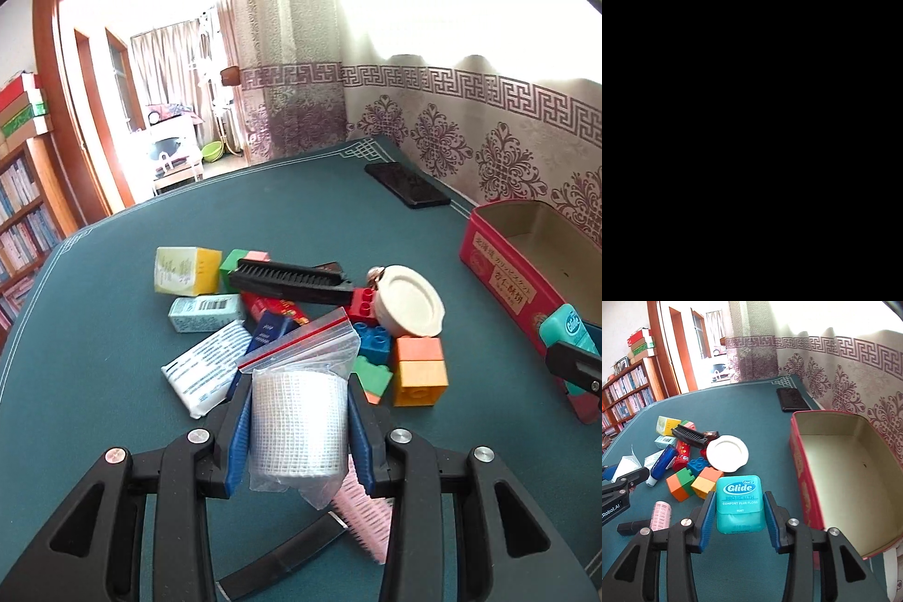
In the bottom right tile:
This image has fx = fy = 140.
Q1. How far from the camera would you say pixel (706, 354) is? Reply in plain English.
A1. About 338.0 centimetres from the camera.

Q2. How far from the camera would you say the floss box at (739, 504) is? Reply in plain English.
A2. About 10.7 centimetres from the camera.

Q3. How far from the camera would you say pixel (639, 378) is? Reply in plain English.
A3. About 91.9 centimetres from the camera.

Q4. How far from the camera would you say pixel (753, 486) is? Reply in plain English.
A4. About 11.6 centimetres from the camera.

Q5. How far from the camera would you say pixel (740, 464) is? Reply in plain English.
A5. About 22.0 centimetres from the camera.

